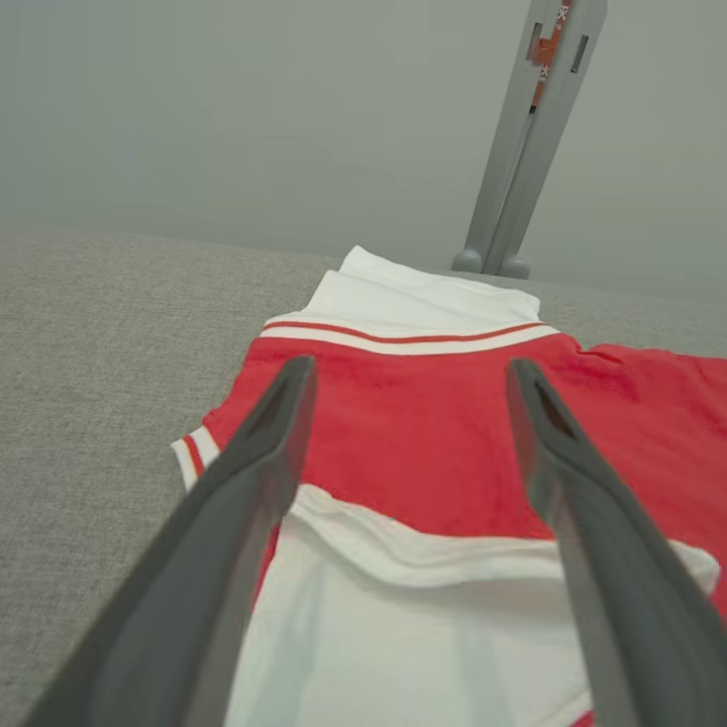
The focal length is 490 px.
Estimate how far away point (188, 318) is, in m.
0.25
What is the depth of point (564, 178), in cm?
59.7
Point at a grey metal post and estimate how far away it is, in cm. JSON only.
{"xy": [532, 132], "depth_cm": 56.4}
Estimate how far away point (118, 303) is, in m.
0.25
